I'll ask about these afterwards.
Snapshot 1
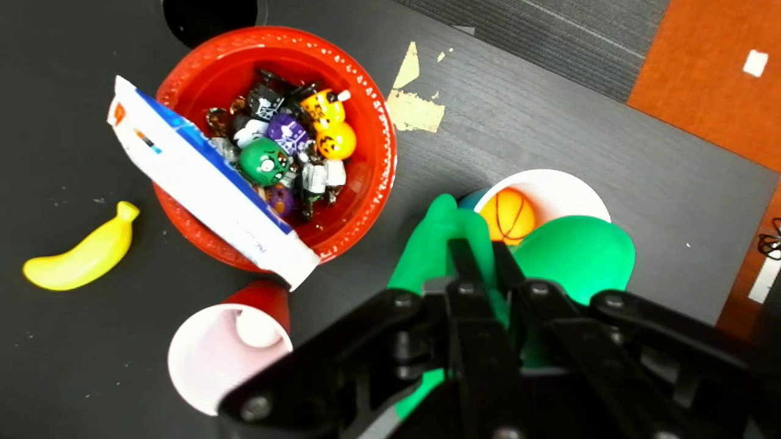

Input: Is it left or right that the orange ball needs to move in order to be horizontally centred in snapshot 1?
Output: left
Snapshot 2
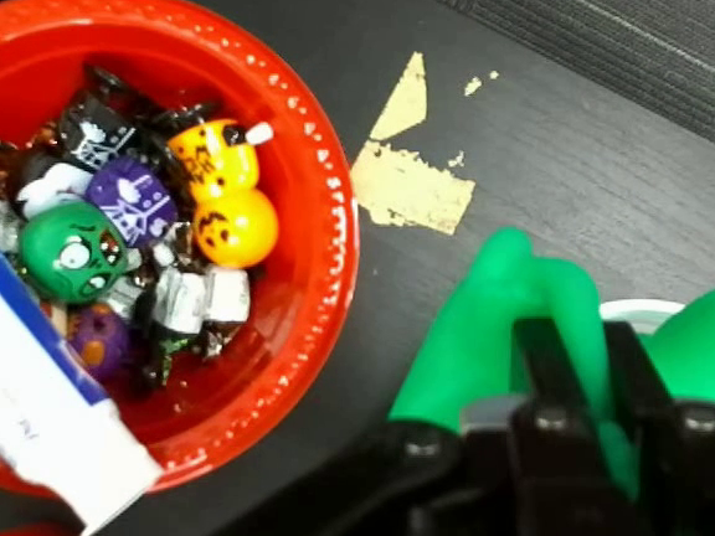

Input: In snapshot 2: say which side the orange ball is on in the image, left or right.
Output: left
